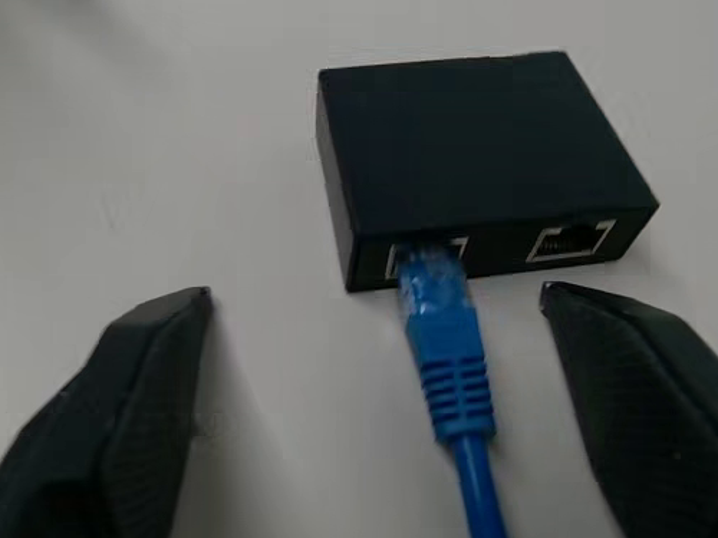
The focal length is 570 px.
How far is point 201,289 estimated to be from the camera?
10.5 cm

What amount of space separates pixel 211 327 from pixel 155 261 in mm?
19

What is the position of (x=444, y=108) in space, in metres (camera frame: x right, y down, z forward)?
(0.017, -0.033, 0.115)

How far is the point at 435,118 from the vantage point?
0.372 feet

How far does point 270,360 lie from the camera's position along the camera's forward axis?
102mm

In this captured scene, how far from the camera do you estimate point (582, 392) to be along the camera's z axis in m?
0.09

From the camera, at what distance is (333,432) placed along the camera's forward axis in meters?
0.10

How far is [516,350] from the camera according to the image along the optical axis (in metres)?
0.11

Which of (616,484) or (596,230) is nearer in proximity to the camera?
(616,484)

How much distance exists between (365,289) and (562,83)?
0.06 metres

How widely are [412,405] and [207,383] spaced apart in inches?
1.41

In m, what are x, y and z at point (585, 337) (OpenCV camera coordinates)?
(0.034, 0.010, 0.089)

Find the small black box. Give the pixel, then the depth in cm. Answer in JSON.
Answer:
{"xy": [480, 167], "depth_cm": 10.7}

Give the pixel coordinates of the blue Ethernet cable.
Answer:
[450,366]

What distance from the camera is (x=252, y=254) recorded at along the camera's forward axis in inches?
4.45

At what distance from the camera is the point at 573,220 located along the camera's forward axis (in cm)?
10.4

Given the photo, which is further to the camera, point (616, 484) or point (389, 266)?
point (389, 266)

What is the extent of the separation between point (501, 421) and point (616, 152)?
0.06 m
